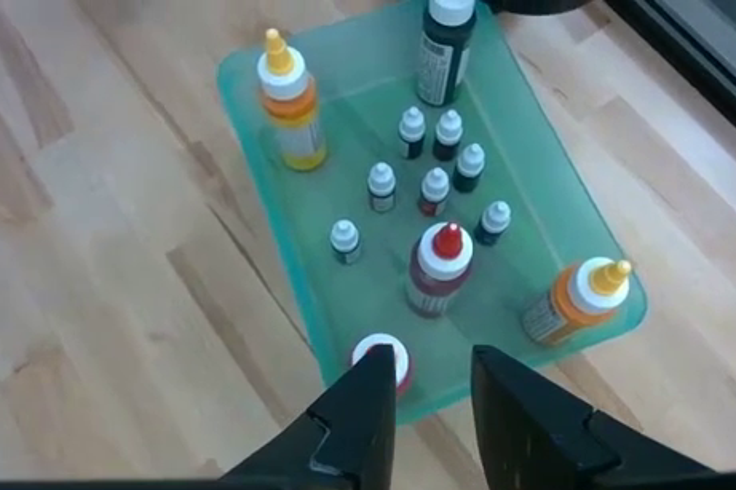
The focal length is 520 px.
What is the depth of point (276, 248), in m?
0.365
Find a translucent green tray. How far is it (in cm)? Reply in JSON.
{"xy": [358, 50], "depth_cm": 37.0}
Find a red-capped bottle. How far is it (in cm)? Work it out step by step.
Pixel: (444, 248)
Edge pixels: (411, 266), (468, 273)
Size in the image = √((468 − 411)² + (273 − 266)²) = 57 px
Real size ≈ 3.1 cm
Distance = focal length × real size / size in the image = 520 × 3.1 / 57 = 28.3 cm
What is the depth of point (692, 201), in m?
0.380
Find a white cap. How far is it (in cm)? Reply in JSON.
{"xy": [451, 125], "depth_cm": 34.8}
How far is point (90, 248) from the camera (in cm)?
36.3
